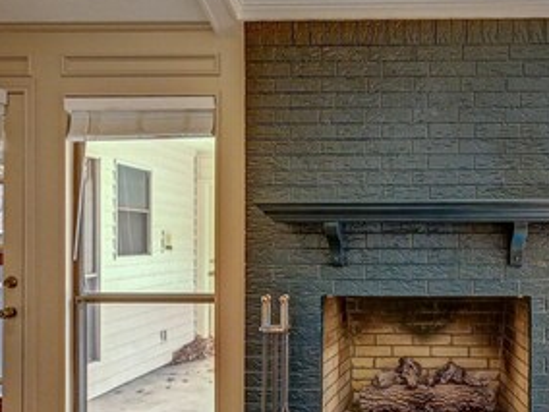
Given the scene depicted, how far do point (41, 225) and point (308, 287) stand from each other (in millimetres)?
1405

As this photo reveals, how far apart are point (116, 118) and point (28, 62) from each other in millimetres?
541

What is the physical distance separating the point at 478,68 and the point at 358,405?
74.0 inches

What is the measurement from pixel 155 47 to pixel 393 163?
1.35m

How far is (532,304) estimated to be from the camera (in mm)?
3114

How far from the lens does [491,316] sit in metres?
3.57

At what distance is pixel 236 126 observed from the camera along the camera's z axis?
3419mm

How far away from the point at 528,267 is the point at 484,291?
0.79ft

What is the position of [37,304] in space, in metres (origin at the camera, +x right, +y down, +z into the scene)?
(-1.18, 0.50, 3.58)

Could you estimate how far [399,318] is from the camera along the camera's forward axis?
3668mm

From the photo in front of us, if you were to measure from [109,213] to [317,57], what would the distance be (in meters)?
1.36

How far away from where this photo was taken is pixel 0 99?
3.60 meters

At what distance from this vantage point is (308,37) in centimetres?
330

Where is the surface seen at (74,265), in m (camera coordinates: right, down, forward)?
(-1.01, 0.31, 3.60)

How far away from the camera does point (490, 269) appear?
123 inches

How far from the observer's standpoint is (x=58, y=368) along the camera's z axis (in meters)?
3.55

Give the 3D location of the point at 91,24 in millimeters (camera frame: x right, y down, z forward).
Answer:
(-909, -918, 3554)

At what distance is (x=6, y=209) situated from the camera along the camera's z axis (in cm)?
362
